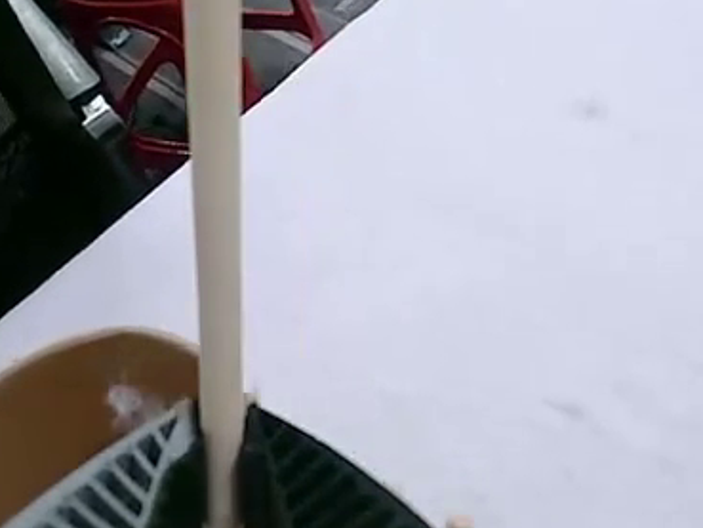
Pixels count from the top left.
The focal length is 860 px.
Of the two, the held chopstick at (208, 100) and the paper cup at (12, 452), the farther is the paper cup.
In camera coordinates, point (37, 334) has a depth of 16 in.
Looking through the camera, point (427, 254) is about 15 in away.
